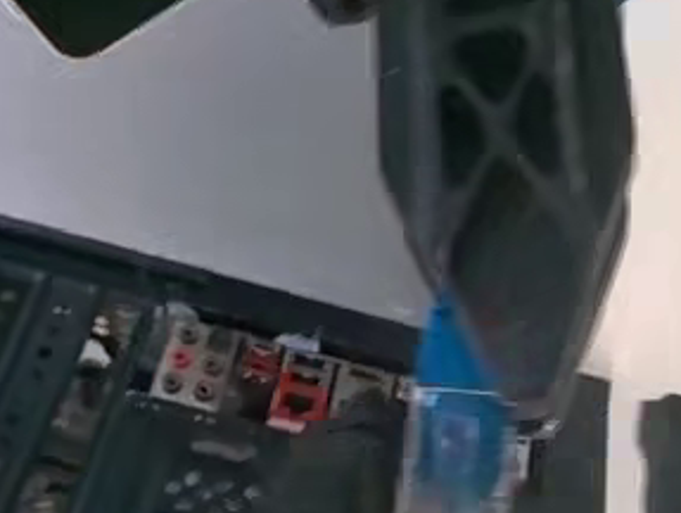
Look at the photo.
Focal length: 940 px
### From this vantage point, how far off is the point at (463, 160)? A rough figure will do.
8 centimeters, roughly.

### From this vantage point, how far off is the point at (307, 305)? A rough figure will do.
37 centimeters, roughly.

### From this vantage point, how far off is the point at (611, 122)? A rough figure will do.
8 centimeters, roughly.

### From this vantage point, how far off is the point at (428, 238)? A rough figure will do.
8 centimeters, roughly.

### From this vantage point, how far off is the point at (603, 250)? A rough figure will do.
8 centimeters, roughly.

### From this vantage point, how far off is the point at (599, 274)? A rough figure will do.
8 centimeters, roughly.

